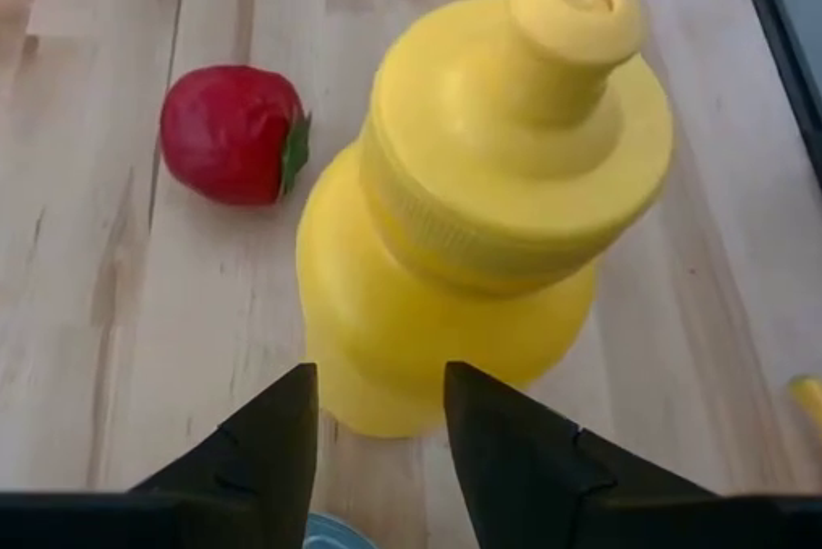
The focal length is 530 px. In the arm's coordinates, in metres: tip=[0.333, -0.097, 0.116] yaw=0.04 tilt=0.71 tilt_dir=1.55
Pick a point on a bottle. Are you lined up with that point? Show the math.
Bottle: pixel (497, 174)
Going straight down, the gripper lands at: (380, 389)
Error right in the picture ≈ 0.010 m
Error up in the picture ≈ 0.020 m
Picture right, in the arm's axes = (cos(yaw), sin(yaw)) = (cos(0.04), sin(0.04)) = (0.999, 0.040)
Picture up, in the arm's axes = (-sin(yaw), cos(yaw)) = (-0.040, 0.999)
Move = error right × picture right + error up × picture up = 0.010 × (0.999, 0.040) + 0.020 × (-0.040, 0.999) = (0.009, 0.020) m
Target = tip + move = (0.333, -0.097) + (0.009, 0.020) = (0.342, -0.077) m
Length of the move = √(0.009² + 0.020²) = 0.022 m
Lined up (within 0.02 m)? 0.022 ≥ 0.02, so no
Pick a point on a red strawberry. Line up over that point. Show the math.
Red strawberry: pixel (233, 120)
Going straight down, the gripper lands at: (380, 389)
Error right in the picture ≈ -0.051 m
Error up in the picture ≈ 0.124 m
Picture right, in the arm's axes = (cos(yaw), sin(yaw)) = (cos(0.04), sin(0.04)) = (0.999, 0.040)
Picture up, in the arm's axes = (-sin(yaw), cos(yaw)) = (-0.040, 0.999)
Move = error right × picture right + error up × picture up = -0.051 × (0.999, 0.040) + 0.124 × (-0.040, 0.999) = (-0.056, 0.122) m
Target = tip + move = (0.333, -0.097) + (-0.056, 0.122) = (0.277, 0.025) m
Length of the move = √((-0.056)² + 0.122²) = 0.134 m
Lined up to begin with (within 0.02 m)? 0.134 ≥ 0.02, so no
